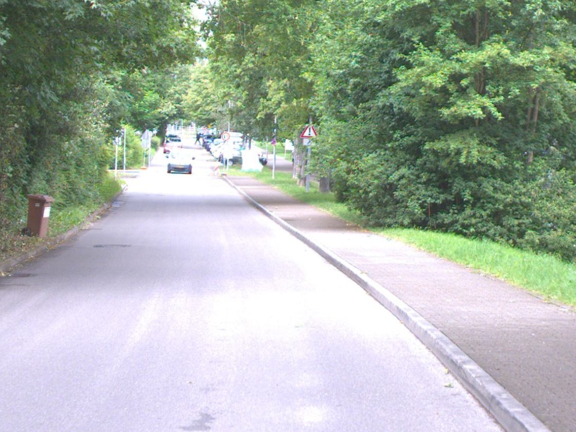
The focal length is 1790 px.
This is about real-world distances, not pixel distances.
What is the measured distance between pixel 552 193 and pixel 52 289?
20.7 m

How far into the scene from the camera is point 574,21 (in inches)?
1803

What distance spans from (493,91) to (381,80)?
9.39ft

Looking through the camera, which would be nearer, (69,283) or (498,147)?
(69,283)

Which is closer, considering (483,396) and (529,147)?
(483,396)

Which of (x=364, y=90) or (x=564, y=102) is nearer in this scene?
(x=564, y=102)

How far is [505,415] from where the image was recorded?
38.1 ft

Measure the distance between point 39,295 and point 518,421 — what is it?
14187mm

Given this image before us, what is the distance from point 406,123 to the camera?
45069 mm

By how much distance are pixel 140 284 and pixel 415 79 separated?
1723 centimetres

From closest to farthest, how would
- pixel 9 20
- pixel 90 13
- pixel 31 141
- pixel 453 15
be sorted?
1. pixel 90 13
2. pixel 9 20
3. pixel 31 141
4. pixel 453 15

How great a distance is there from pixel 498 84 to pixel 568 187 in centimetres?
318

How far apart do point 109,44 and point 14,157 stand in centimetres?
553

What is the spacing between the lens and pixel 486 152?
4285cm

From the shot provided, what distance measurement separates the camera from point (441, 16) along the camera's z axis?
1747 inches

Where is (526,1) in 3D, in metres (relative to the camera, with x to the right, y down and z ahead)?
(6.80, -6.08, 50.84)

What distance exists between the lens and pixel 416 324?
62.8 ft

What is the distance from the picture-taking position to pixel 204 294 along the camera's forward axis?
25.0 meters

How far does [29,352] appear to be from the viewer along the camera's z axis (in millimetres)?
16552

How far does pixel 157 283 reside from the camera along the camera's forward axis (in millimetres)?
27415

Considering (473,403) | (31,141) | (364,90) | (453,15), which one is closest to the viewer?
(473,403)

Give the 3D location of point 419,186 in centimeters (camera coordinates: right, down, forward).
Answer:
(330, -73, 4471)

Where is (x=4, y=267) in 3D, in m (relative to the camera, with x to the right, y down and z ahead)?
(-4.58, 0.83, 28.95)
